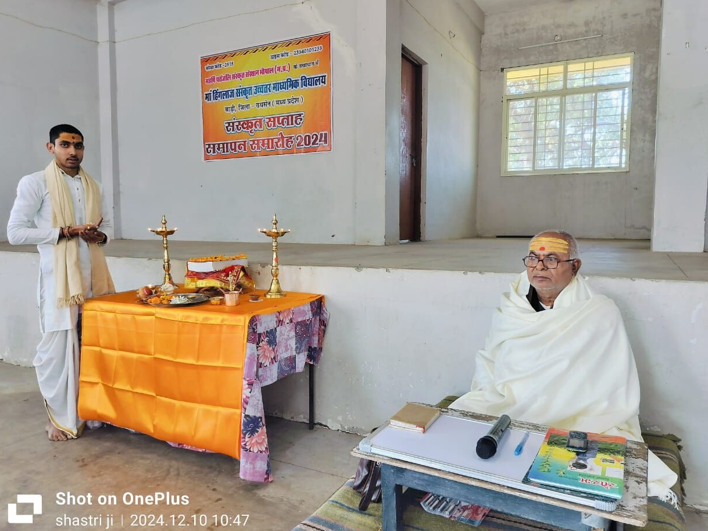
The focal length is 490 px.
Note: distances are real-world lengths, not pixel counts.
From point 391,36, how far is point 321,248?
2.36 meters

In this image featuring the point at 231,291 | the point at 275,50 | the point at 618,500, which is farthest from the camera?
the point at 275,50

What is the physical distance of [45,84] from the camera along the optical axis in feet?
20.6

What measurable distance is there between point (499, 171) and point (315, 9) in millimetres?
4422

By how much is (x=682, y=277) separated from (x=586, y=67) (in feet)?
22.4

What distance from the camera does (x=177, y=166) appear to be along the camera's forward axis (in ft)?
21.6

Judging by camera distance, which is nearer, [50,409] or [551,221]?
[50,409]

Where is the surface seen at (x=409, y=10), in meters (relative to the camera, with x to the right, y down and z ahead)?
(0.63, -2.91, 5.59)

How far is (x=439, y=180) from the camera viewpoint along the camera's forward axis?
22.9ft

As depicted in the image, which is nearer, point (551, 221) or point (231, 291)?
point (231, 291)

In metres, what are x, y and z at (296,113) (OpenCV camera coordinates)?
(-0.67, -1.77, 5.72)

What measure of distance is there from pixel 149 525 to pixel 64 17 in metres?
6.80

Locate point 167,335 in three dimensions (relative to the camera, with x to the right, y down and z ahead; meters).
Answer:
(-0.90, 0.34, 2.39)

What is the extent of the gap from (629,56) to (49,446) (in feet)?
28.1

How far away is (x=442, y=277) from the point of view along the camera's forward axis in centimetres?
252

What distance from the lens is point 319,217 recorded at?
577 centimetres

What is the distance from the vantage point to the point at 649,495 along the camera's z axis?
1557 mm

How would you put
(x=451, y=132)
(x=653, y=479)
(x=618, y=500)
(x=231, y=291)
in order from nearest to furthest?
(x=618, y=500) → (x=653, y=479) → (x=231, y=291) → (x=451, y=132)

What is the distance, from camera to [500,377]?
192cm

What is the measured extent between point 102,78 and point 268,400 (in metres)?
5.88

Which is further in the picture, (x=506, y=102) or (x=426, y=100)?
(x=506, y=102)

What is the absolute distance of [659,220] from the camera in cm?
374

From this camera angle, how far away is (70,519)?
6.57 ft
